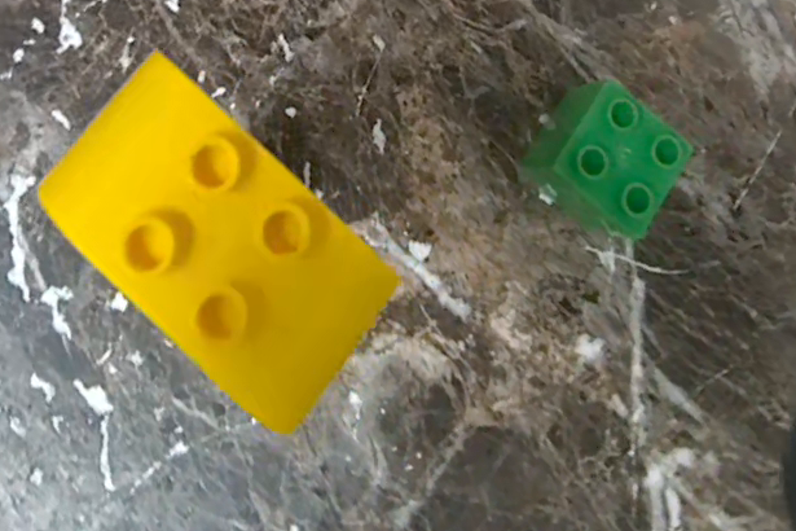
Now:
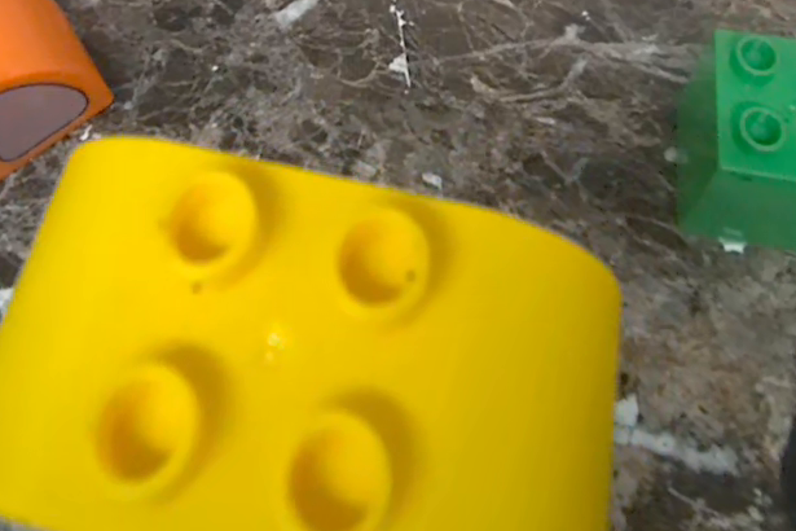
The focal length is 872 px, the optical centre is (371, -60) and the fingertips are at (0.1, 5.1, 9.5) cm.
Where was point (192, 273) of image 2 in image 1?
[197, 187]
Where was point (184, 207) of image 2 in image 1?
[205, 152]
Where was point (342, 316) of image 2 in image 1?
[257, 248]
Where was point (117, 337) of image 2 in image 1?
[150, 193]
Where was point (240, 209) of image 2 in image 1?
[232, 166]
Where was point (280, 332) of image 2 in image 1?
[226, 235]
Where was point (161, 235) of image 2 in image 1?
[188, 160]
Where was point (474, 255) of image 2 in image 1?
[330, 251]
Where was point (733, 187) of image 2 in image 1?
[559, 177]
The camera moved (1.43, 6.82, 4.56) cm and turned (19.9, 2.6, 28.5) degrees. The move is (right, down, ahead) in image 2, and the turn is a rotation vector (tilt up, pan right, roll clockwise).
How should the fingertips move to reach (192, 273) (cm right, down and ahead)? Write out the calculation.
Match in image 1: (197, 187)
Lens distortion: small
With the camera's turn undone = (197, 187) rotated by (-19.9, -2.6, -28.5) degrees = (371, 639)
Shift in y = 639 - 273 = 366 px
Pixels from centre = 639 - (-60) = 699 px
Depth = (focal length * move down - pixels from centre * move ahead) / shift = (872 * 6.82 - 699 * 4.56) / 366 = (5947.04 - 3187.44) / 366 = 2759.6 / 366 = 7.5 cm
Right of the camera: about -1.6 cm
Down from the camera: about 2.7 cm
From the fingertips = (right, down, depth) - fingertips = (-1.6, 2.7, 7.5) - (0.1, 5.1, 9.5) = (-1.7, -2.4, -2.0) cm
Between the fingers? no
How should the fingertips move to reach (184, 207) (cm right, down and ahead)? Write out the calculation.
Match in image 1: (205, 152)
Lens distortion: small
With the camera's turn undone = (205, 152) rotated by (-19.9, -2.6, -28.5) degrees = (360, 588)
Shift in y = 588 - 207 = 381 px
Pixels from centre = 588 - (-60) = 648 px
Depth = (focal length * move down - pixels from centre * move ahead) / shift = (872 * 6.82 - 648 * 4.56) / 381 = (5947.04 - 2954.88) / 381 = 2992.16 / 381 = 7.9 cm
Right of the camera = (x - centre x) * depth / focal length = (184 - 371) * 7.9 / 872 = -1.7 cm
Down from the camera = (y - centre y) * depth / focal length = (207 - (-60)) * 7.9 / 872 = 2.4 cm
From the fingertips = (right, down, depth) - fingertips = (-1.7, 2.4, 7.9) - (0.1, 5.1, 9.5) = (-1.8, -2.7, -1.6) cm
Between the fingers? no
